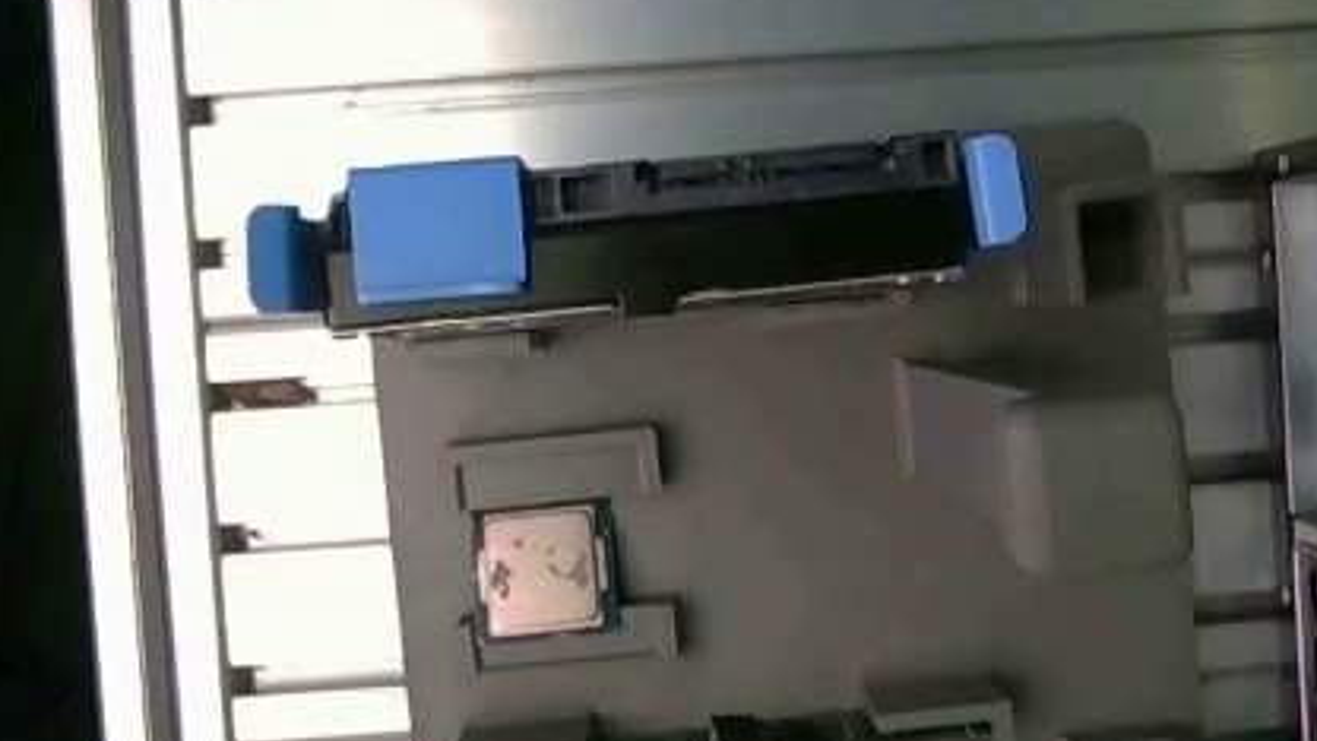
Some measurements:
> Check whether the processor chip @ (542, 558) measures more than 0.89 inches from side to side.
Yep
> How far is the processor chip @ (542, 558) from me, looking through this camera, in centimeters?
33.3 centimeters
